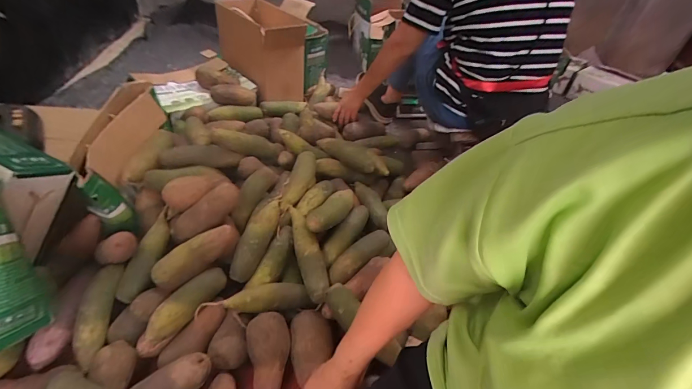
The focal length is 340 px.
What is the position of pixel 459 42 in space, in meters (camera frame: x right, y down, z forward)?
(0.315, -0.421, 0.944)

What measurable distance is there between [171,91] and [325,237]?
33.06 inches

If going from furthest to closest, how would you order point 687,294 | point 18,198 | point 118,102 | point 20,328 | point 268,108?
point 268,108 > point 118,102 > point 18,198 > point 20,328 > point 687,294

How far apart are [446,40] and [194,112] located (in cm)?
82.6

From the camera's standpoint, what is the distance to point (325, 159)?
3.262 ft

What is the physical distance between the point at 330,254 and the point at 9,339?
0.556m

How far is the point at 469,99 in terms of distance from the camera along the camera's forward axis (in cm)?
97.5

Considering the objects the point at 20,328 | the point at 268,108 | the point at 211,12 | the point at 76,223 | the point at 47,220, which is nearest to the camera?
the point at 20,328

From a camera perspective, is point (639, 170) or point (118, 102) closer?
point (639, 170)

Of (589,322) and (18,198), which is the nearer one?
(589,322)

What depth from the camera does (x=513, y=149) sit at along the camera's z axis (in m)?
0.218

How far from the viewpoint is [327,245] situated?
0.807m

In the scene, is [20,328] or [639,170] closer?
[639,170]

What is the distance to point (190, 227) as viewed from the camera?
2.385 feet

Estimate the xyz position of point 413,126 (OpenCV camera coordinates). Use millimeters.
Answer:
(301, -303, 1520)

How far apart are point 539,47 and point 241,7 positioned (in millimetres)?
1078

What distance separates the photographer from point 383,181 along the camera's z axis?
3.545ft

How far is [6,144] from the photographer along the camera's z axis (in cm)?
63.0

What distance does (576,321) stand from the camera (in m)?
0.182

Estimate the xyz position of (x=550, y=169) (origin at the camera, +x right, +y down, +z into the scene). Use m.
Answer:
(0.109, -0.013, 0.182)

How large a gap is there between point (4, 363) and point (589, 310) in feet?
2.849

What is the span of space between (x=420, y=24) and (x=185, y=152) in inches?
28.46

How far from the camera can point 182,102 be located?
3.810 ft
